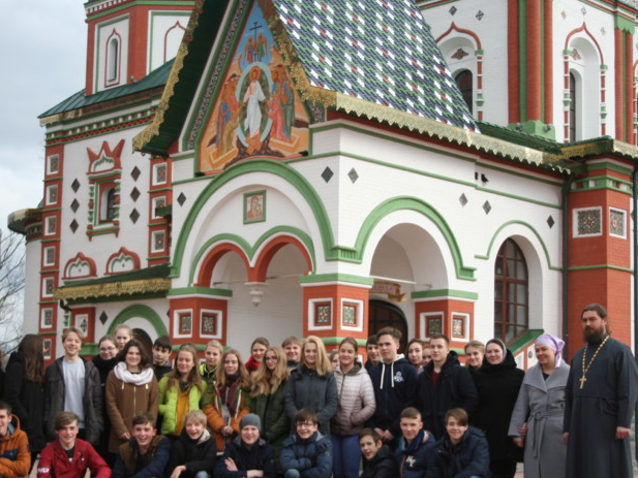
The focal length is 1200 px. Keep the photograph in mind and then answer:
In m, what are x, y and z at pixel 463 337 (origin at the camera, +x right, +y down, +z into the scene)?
(2.46, 1.67, 20.46)

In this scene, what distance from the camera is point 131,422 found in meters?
12.2

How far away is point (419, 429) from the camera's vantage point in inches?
455

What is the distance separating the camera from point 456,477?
11.0 m

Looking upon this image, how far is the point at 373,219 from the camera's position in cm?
1910

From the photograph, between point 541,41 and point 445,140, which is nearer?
point 445,140

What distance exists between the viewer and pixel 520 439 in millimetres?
11543

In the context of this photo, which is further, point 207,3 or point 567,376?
point 207,3

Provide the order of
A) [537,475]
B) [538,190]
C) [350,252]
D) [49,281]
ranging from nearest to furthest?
[537,475] < [350,252] < [538,190] < [49,281]

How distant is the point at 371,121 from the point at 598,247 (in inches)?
251

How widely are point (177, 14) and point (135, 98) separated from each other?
3.25 m

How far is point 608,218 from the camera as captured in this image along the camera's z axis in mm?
23042

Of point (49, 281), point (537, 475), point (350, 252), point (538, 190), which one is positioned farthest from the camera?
point (49, 281)

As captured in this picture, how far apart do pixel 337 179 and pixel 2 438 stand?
854 cm

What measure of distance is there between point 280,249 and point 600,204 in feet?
20.9

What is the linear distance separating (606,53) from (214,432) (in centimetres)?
1775

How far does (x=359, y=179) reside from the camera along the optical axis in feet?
62.2

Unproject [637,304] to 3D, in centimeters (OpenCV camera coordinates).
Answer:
(627, 128, 2372)

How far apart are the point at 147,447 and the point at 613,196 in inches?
549

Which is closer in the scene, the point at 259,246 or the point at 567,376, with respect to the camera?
the point at 567,376

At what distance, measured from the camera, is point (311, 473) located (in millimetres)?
11518

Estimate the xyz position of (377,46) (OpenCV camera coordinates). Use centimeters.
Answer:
(101, -331, 2076)

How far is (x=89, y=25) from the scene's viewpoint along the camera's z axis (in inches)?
1314
